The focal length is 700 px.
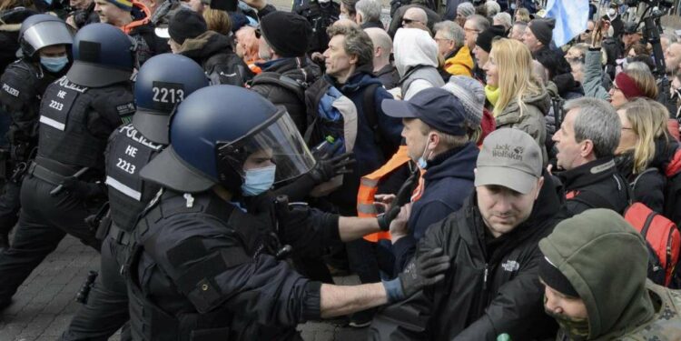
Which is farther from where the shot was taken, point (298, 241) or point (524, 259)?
point (298, 241)

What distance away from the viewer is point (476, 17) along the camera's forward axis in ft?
27.3

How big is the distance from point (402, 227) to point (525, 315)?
2.86 ft

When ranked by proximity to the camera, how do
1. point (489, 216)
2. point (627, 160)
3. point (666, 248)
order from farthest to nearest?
1. point (627, 160)
2. point (666, 248)
3. point (489, 216)

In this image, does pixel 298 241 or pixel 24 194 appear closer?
pixel 298 241

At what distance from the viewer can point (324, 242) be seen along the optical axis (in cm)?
359

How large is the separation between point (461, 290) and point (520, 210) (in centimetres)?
40

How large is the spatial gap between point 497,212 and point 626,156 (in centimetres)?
191

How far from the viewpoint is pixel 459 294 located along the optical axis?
2812 millimetres

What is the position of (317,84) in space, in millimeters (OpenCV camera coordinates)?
(-157, -585, 4754)

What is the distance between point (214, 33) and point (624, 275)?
4565mm

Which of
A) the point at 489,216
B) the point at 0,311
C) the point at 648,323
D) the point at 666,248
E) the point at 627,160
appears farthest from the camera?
the point at 0,311

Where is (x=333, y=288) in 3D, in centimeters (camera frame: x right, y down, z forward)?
(-3, 47, 280)

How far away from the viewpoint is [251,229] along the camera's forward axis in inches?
115

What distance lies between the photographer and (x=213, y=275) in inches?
106

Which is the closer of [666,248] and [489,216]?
[489,216]

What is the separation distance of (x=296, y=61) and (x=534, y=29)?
3333mm

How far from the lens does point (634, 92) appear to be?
5180 mm

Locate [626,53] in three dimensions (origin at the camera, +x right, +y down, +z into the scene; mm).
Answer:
(4118, -1689, 10109)

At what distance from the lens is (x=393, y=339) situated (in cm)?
280

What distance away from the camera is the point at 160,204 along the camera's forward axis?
2.92m

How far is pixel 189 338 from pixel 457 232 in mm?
1177

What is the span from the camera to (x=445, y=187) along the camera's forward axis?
3.26 meters
